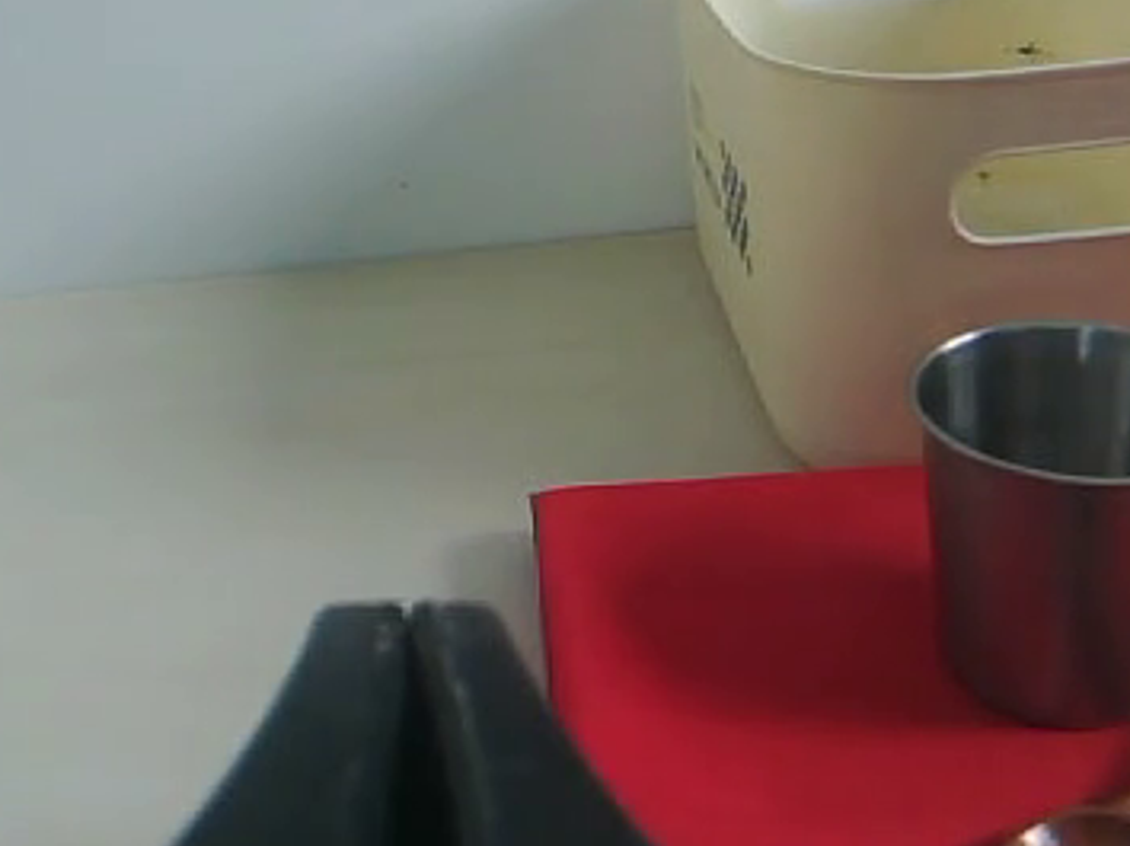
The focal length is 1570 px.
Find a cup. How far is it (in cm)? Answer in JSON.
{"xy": [1083, 442], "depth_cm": 39.6}
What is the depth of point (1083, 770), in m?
0.36
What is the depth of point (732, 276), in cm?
55.5
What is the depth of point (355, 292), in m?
0.67
